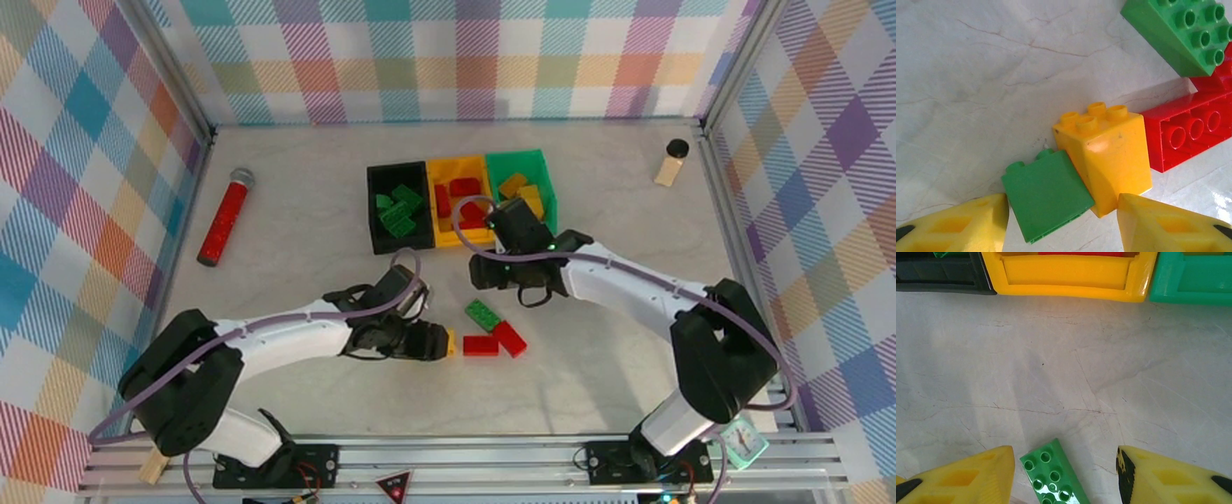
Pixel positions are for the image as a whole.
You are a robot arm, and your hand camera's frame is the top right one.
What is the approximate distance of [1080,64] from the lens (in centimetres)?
10.7

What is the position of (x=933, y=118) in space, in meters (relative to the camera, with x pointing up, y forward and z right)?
(0.003, 0.085, -0.053)

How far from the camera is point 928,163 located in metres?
0.087

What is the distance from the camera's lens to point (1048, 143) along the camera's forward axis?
108 millimetres

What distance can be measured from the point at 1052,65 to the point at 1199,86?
106 mm

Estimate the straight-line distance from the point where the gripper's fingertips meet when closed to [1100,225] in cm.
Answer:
5.6

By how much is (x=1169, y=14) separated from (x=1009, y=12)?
0.076 m

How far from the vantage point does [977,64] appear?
88 mm

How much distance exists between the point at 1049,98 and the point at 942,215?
66mm

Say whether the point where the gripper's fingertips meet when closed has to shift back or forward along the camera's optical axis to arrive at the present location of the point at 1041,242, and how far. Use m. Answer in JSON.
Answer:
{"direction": "forward", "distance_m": 0.025}

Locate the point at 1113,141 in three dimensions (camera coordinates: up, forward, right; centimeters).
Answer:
(-0.6, 8.6, 2.2)

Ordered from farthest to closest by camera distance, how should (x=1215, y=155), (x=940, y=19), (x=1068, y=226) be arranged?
(x=1215, y=155)
(x=1068, y=226)
(x=940, y=19)

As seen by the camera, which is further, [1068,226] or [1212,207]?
[1212,207]

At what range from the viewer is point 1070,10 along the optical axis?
10.0cm

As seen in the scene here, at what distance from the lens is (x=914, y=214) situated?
8.9 cm

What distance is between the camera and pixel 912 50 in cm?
7.8

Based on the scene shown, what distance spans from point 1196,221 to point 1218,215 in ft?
0.567

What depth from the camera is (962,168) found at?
0.306 ft

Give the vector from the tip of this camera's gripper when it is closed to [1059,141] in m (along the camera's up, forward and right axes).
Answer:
(0.028, 0.010, -0.001)

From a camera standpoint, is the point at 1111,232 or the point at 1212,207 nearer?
the point at 1111,232

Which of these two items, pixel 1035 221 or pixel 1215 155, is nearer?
pixel 1035 221

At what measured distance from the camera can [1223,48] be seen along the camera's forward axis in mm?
119

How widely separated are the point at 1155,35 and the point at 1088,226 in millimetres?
120

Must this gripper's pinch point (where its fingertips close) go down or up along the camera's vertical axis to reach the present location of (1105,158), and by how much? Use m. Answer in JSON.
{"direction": "up", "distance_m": 0.022}

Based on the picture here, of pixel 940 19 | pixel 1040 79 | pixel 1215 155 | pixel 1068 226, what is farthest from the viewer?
pixel 1215 155

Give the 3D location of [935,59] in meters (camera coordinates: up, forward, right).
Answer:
(0.027, 0.082, -0.050)

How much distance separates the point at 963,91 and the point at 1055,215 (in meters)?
0.065
